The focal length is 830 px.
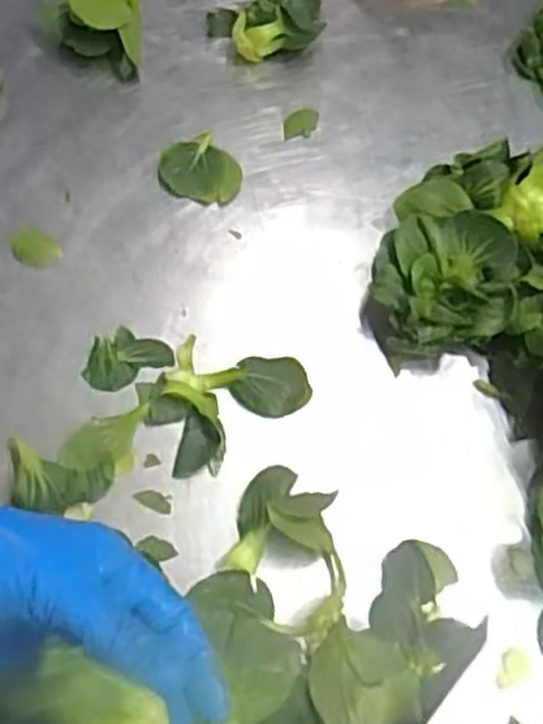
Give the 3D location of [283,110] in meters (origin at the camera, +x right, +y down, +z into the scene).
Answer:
(0.009, -0.183, 0.580)

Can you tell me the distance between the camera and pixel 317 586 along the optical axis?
0.488 meters

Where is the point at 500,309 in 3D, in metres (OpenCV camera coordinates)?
(0.129, -0.032, 0.481)

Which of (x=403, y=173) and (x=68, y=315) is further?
(x=403, y=173)

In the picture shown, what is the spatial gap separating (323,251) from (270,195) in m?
0.055

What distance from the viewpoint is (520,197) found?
1.712 ft

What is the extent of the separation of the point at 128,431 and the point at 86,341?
62 millimetres

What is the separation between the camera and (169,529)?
48.0 cm

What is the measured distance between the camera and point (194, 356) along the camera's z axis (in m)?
0.517

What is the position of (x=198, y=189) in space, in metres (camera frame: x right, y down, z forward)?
(-0.050, -0.118, 0.552)

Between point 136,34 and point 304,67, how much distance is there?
0.424 ft

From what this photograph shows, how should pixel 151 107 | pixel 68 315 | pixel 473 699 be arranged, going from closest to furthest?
pixel 473 699 < pixel 68 315 < pixel 151 107

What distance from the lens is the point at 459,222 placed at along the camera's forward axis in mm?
505

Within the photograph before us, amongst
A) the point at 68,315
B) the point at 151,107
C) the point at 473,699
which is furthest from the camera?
the point at 151,107

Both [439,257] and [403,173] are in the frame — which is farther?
[403,173]

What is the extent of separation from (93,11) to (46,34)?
4.7cm

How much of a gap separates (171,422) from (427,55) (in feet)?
1.122

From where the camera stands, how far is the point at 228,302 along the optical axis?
0.529 metres

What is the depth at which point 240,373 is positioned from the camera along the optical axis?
50.4 cm

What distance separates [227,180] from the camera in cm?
55.2

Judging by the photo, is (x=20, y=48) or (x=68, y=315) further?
(x=20, y=48)

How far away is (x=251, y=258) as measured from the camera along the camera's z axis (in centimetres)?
54.3

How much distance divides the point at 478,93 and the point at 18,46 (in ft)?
1.135
